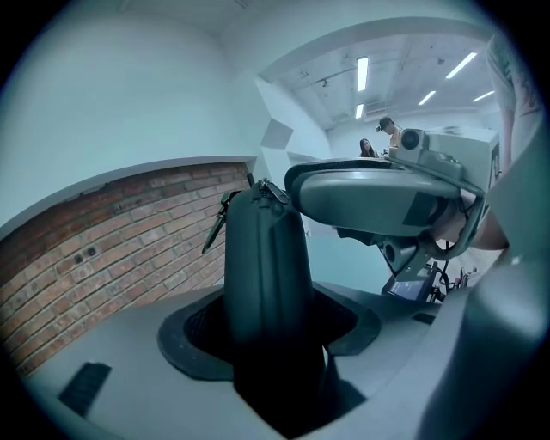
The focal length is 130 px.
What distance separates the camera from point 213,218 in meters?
0.777

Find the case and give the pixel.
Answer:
(265, 274)

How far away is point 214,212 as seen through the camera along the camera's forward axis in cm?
78.8
